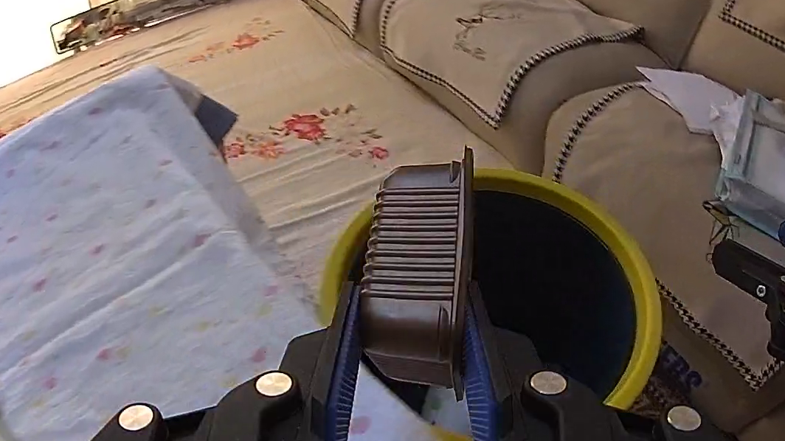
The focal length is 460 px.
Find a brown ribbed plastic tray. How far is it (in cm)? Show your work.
Position in the image: (419, 275)
Edge pixels: (365, 264), (471, 272)
Size in the image = √((471 − 365)² + (272 − 264)²) = 106 px
Physical size ≈ 2.8 cm
Distance = focal length × physical size / size in the image = 460 × 2.8 / 106 = 12.2 cm
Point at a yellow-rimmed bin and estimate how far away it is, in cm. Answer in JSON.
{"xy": [648, 293], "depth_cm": 28.5}
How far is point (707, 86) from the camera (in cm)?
89.0
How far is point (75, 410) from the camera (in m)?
0.17
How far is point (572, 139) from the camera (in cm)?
85.7
